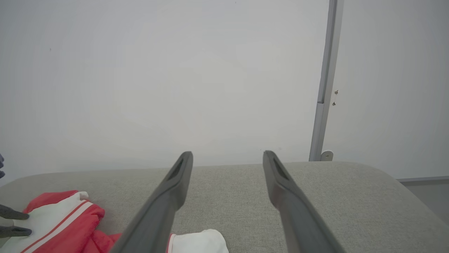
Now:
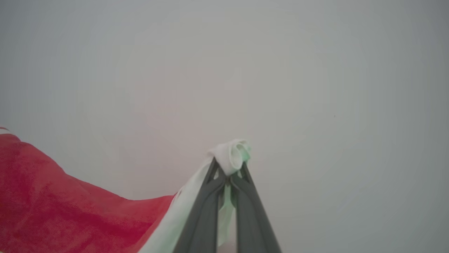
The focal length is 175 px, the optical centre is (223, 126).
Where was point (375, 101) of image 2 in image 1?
out of view
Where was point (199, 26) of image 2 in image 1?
out of view
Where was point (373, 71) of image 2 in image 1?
out of view
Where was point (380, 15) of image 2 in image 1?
out of view
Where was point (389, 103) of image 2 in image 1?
out of view
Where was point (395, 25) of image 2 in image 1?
out of view
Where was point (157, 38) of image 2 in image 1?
out of view
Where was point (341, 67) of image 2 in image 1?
out of view
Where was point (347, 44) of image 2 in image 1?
out of view
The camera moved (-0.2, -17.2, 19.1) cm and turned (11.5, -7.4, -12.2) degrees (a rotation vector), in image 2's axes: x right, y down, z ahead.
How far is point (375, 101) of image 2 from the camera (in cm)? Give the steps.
Match in image 1: out of view, so can't triangulate
Estimated depth ≈ 27.5 cm
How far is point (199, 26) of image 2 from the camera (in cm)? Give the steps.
Match in image 1: out of view, so can't triangulate
Estimated depth ≈ 33.9 cm
